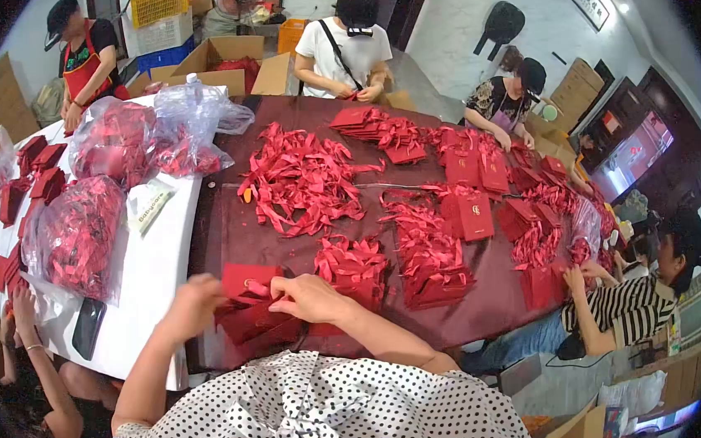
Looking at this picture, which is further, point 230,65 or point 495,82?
point 230,65

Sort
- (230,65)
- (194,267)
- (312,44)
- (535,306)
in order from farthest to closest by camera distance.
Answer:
1. (230,65)
2. (312,44)
3. (535,306)
4. (194,267)

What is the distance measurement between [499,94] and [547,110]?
2.51m

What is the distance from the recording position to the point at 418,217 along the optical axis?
678mm

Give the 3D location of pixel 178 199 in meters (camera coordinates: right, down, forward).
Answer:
(-0.430, -0.053, 0.529)

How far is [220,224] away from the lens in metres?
0.59

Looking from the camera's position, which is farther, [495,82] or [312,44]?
[495,82]

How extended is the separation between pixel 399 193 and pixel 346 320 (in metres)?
0.52

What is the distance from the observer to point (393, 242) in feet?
2.27

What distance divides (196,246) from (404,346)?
0.52m

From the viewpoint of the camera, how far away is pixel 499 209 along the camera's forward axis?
31.91 inches

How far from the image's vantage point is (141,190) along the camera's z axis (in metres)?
0.49

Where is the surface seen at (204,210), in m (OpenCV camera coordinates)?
(-0.387, -0.024, 0.598)

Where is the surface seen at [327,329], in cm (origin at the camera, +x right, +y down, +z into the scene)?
(-5.4, 25.6, 55.1)

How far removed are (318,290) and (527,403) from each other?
1.96 metres

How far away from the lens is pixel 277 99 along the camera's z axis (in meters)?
0.98

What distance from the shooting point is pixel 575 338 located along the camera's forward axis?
569mm

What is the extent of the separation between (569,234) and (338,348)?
1.34 metres

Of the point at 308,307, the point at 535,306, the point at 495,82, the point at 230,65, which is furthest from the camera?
the point at 230,65

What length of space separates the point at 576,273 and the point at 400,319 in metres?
0.68

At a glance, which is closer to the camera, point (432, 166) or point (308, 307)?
point (308, 307)

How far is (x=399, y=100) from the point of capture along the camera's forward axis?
6.702 feet

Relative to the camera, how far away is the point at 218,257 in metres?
0.55
